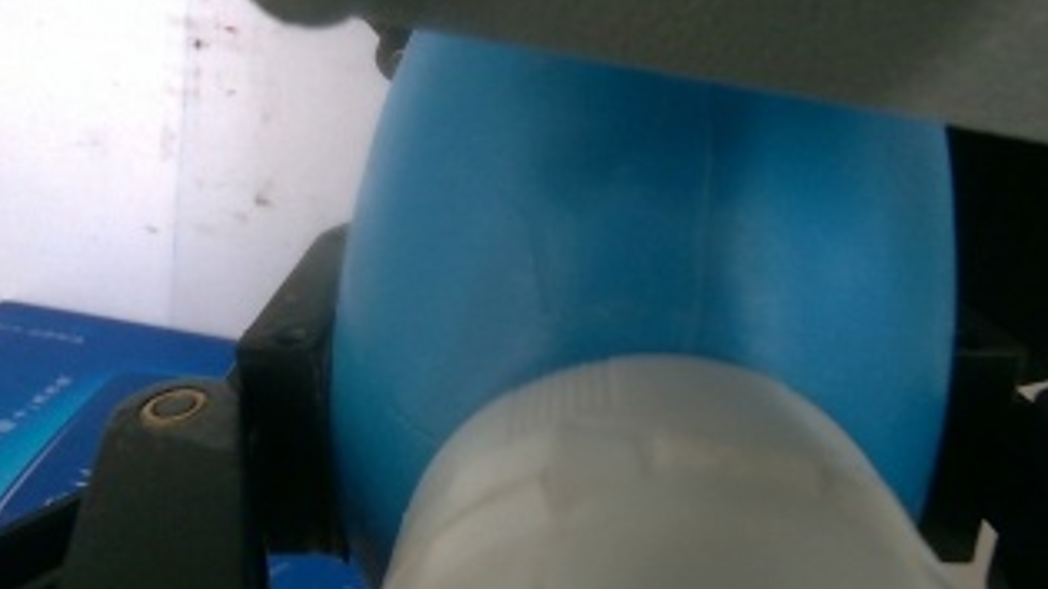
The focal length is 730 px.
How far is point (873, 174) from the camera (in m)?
0.070
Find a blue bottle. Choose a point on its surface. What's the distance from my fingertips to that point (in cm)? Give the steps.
Where the fingertips would meet: pixel (578, 268), depth ≈ 11.4 cm
Blue bottle: pixel (610, 211), depth ≈ 6.7 cm
Ahead = object depth - fingertip depth = 6.7 - 11.4 = -4.7 cm
Right of the fingertips ≈ -0.1 cm
Down from the fingertips ≈ -0.8 cm
Straight-line distance = √(ahead² + right² + down²) = √((-4.7)² + (-0.1)² + (-0.8)²) = 4.8 cm
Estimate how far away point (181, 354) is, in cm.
34.3
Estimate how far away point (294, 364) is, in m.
0.079
